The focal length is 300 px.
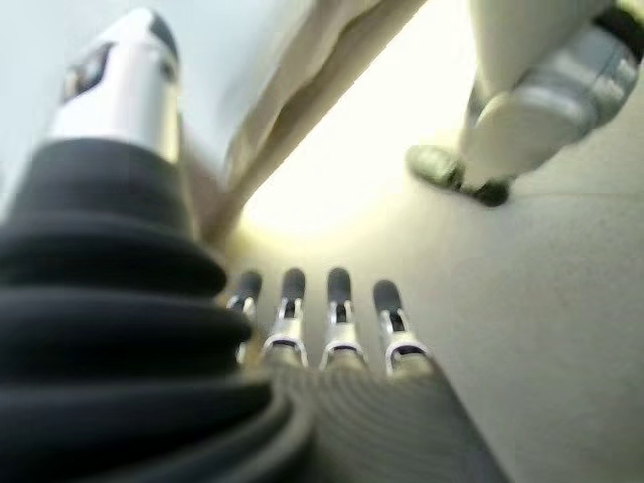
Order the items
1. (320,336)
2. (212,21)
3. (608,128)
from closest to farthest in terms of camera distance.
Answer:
(212,21), (608,128), (320,336)

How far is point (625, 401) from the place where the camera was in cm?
48.8

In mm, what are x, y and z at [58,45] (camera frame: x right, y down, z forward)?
(-363, -299, 448)

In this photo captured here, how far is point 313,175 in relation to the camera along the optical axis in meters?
0.69

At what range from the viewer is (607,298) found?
0.49 meters

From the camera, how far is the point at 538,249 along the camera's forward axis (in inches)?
21.04

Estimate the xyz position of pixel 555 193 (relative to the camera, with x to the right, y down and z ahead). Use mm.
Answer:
(443, -84, 514)

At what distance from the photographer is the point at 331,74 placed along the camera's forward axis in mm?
466

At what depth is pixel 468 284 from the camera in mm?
586

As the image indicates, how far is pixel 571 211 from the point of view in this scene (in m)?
0.51

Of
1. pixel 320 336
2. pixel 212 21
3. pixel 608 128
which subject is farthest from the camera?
pixel 320 336

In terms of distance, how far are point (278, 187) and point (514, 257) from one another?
1.660ft

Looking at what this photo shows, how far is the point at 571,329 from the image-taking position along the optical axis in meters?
0.52

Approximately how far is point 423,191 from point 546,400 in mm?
446

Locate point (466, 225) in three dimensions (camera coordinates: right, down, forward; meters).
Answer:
(0.323, -0.032, 0.576)

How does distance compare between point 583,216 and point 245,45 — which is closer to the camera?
point 245,45

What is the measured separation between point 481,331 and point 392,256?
21.9 centimetres

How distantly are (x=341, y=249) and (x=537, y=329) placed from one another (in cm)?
39.1

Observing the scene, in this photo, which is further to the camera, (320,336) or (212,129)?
(320,336)

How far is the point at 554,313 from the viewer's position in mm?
529

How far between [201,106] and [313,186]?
351mm

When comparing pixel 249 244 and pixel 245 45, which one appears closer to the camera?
pixel 245 45

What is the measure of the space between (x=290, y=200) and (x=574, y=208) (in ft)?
1.74
